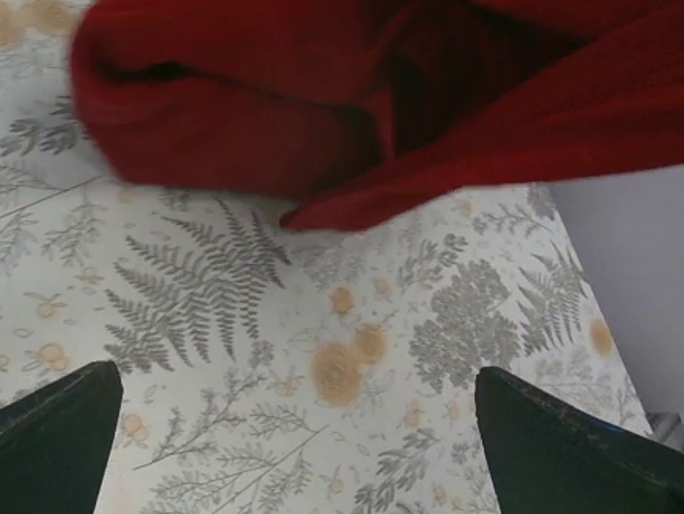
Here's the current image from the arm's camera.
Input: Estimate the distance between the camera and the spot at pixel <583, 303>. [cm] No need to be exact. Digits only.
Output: 67
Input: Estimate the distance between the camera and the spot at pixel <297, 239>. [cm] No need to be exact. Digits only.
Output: 45
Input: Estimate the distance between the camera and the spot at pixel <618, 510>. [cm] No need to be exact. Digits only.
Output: 8
